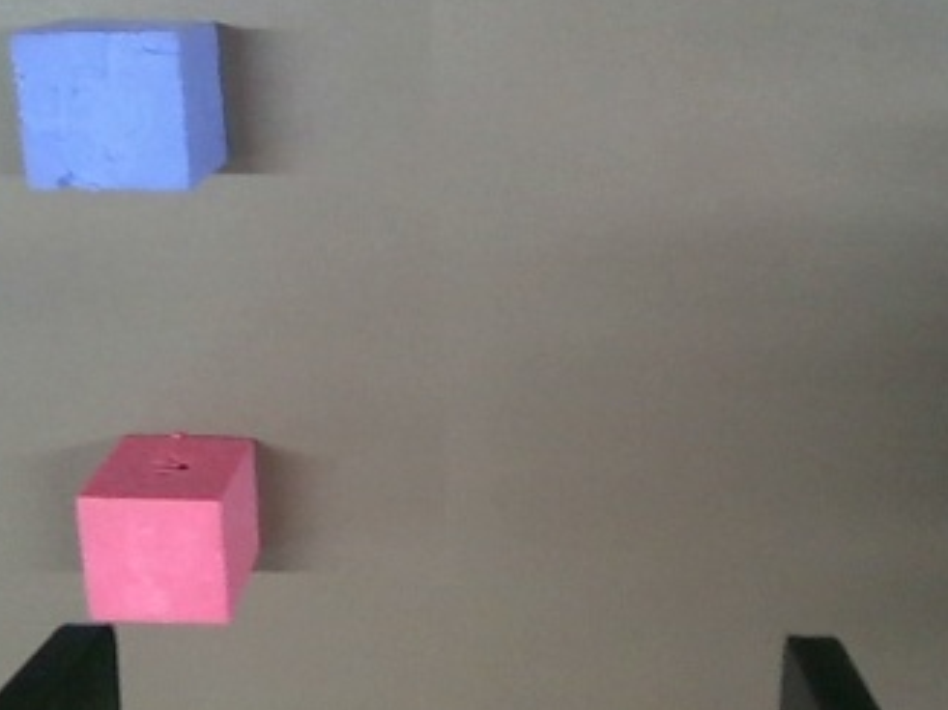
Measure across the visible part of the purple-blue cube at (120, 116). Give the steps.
True size ≈ 6.1 cm
Edge pixels: (120, 24), (120, 189)
Apparent size = 189 - 24 = 165 px
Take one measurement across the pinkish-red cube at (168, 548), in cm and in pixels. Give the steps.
True size ≈ 8.1 cm
Edge pixels: (168, 436), (168, 621)
Apparent size = 621 - 436 = 185 px
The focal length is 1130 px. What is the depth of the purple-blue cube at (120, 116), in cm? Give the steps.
Depth = focal length · true size / apparent size = 1130 · 6.1 / 165 = 41.8 cm
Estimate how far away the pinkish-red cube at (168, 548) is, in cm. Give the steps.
Depth = focal length · true size / apparent size = 1130 · 8.1 / 185 = 49.5 cm
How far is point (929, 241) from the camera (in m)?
0.489
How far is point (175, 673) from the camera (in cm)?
55.2
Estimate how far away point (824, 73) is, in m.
0.468
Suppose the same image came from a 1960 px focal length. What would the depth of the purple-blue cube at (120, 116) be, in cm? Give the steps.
Depth = focal length · true size / apparent size = 1960 · 6.1 / 165 = 72.5 cm
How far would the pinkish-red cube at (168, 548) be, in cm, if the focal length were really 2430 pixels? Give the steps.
Depth = focal length · true size / apparent size = 2430 · 8.1 / 185 = 106.4 cm
